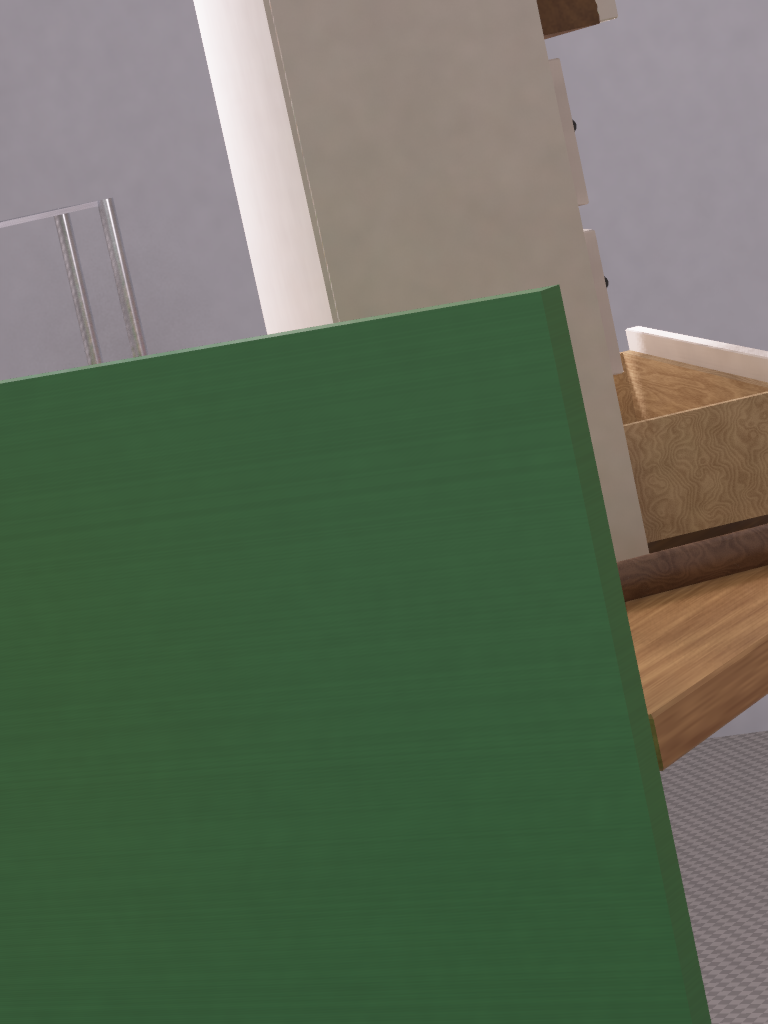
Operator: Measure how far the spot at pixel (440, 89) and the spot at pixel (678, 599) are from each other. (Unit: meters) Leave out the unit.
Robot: 0.35
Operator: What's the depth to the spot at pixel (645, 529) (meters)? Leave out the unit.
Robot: 1.83
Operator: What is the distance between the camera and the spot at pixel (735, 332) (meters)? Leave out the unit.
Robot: 4.82
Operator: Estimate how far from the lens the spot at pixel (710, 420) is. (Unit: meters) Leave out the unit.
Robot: 1.83
